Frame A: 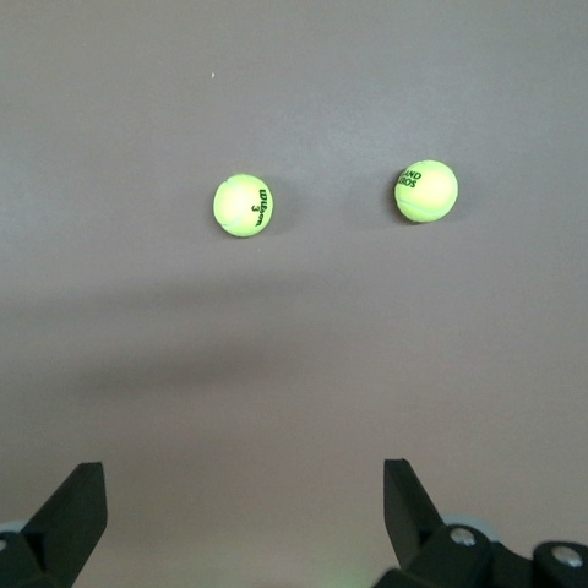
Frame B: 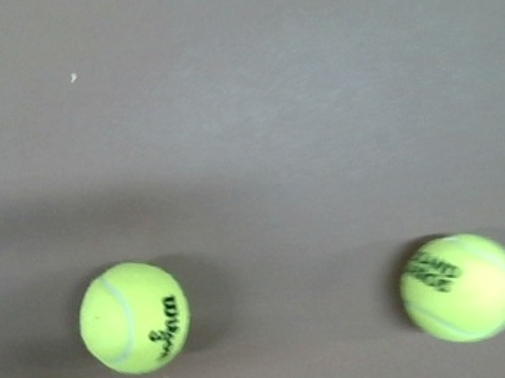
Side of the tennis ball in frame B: left.
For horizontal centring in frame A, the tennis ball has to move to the left.
